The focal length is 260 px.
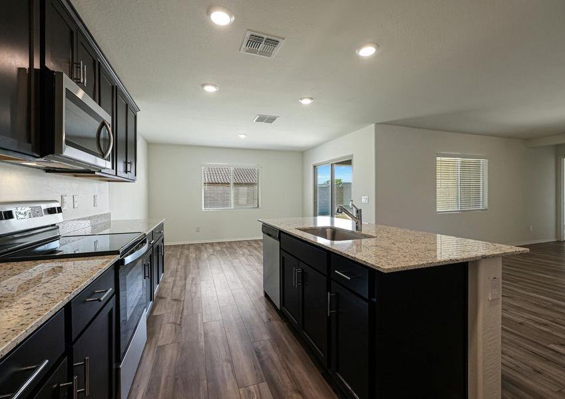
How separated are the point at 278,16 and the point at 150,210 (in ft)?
17.8

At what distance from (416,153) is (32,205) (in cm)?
527

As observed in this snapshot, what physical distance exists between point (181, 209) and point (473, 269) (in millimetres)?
5969

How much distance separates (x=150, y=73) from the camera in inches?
102

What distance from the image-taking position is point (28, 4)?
3.87 ft

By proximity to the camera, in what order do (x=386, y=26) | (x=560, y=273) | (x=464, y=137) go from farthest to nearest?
(x=464, y=137), (x=560, y=273), (x=386, y=26)

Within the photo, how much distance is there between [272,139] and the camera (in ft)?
18.8

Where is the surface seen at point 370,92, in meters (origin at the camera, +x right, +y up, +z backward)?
(1.06, 1.29, -3.10)

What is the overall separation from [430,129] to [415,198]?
1.36 metres

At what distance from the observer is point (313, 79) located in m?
2.74

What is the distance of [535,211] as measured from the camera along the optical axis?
607 cm

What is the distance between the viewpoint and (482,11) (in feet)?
5.70

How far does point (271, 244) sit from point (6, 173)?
6.88 feet

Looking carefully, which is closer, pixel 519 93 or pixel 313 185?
pixel 519 93

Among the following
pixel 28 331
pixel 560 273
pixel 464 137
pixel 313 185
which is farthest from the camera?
pixel 313 185

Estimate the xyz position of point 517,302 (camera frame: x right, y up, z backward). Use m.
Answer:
(2.57, -1.12, -2.80)

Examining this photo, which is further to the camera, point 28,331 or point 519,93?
point 519,93

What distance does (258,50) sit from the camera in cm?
218

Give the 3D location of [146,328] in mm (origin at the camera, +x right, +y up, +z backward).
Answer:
(-1208, -1146, -2279)

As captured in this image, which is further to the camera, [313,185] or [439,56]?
[313,185]

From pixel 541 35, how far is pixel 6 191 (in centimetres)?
391

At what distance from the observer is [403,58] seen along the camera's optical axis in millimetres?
2309

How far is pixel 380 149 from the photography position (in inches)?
177
